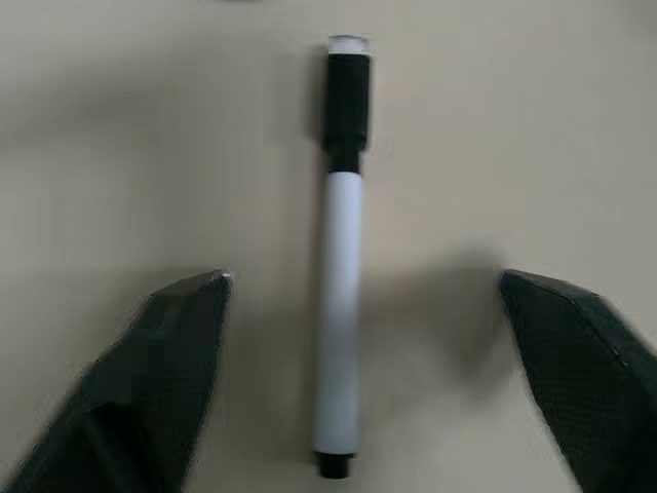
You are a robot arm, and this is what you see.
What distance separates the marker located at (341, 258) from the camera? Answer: 0.10 m.
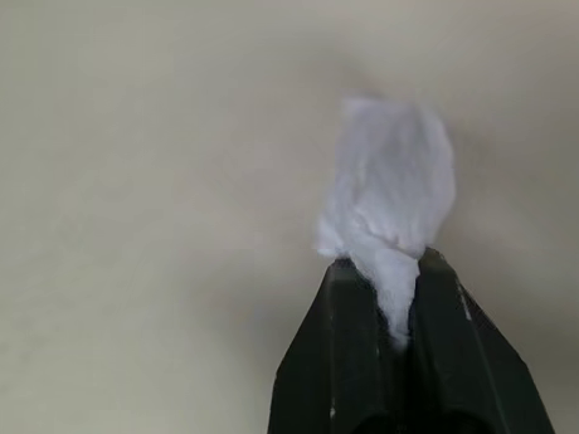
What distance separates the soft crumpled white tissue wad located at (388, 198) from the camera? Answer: 0.08 m.
